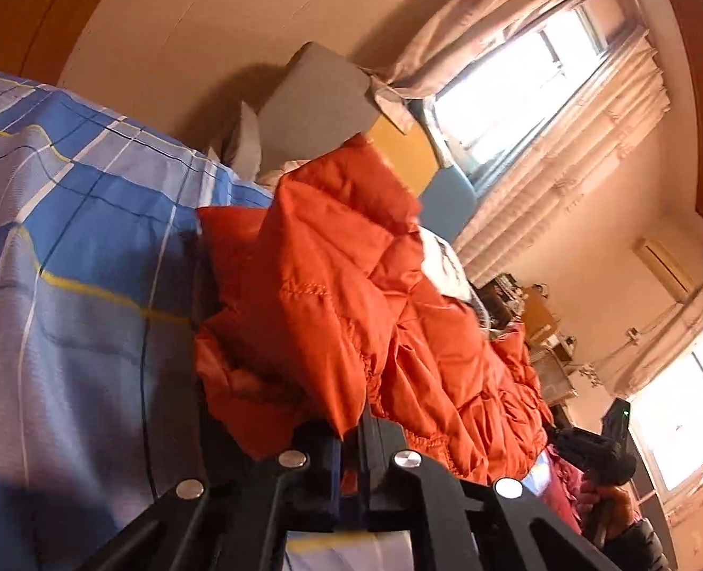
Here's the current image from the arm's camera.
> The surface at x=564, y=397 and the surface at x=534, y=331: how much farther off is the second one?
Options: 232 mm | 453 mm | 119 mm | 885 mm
885 mm
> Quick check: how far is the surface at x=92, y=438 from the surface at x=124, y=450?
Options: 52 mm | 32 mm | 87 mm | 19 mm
19 mm
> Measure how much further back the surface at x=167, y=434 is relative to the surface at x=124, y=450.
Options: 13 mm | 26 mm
26 mm
